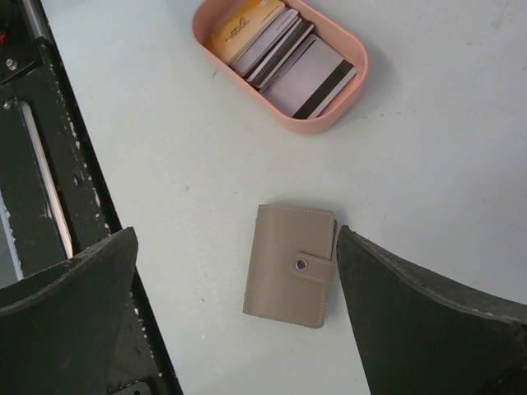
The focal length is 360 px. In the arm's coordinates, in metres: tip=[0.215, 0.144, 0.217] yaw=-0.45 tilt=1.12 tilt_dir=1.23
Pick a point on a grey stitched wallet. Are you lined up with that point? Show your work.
Grey stitched wallet: pixel (291, 267)
Spot straight below the gripper: (281, 258)
Error right in the image ≈ 0.009 m
Error up in the image ≈ -0.009 m
Image right, in the arm's axes = (cos(yaw), sin(yaw)) = (cos(-0.45), sin(-0.45)) = (0.900, -0.435)
Image up, in the arm's axes = (-sin(yaw), cos(yaw)) = (0.435, 0.900)
Move = error right × image right + error up × image up = 0.009 × (0.900, -0.435) + (-0.009) × (0.435, 0.900) = (0.004, -0.012) m
Goal = tip + move = (0.215, 0.144) + (0.004, -0.012) = (0.219, 0.132) m
Distance to move = √(0.004² + (-0.012)²) = 0.013 m
Lined up (within 0.02 m)? 0.013 < 0.02, so yes
